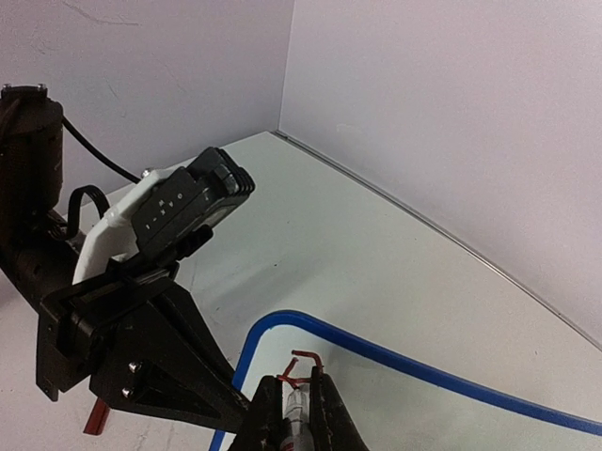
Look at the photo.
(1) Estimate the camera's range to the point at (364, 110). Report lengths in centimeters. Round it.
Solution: 55 centimetres
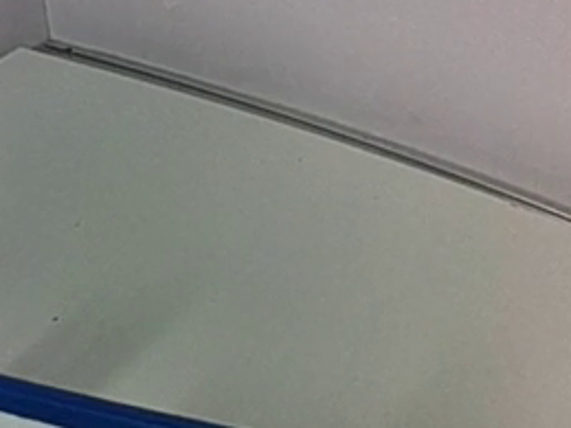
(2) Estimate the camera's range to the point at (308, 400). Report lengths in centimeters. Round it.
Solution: 37 centimetres
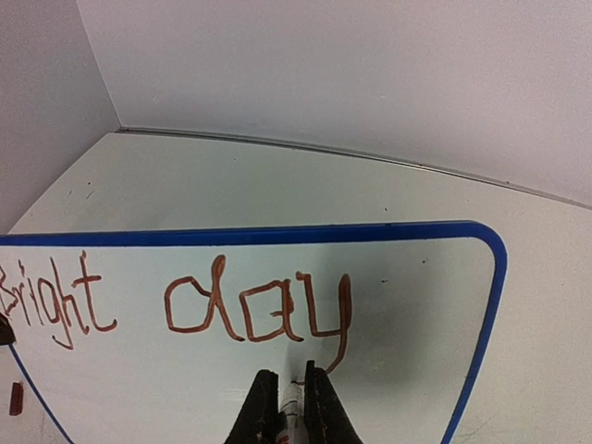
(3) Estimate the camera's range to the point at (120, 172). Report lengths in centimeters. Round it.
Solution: 53 centimetres
